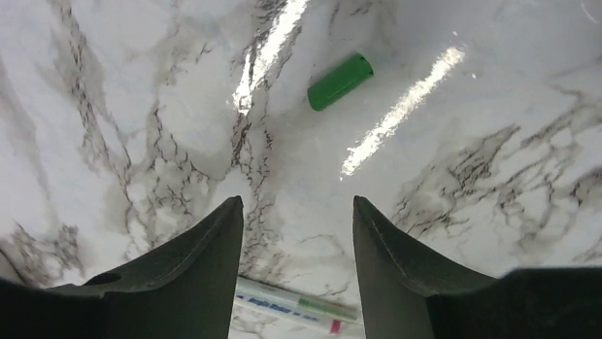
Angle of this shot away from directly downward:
41°
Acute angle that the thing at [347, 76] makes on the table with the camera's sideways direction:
41°
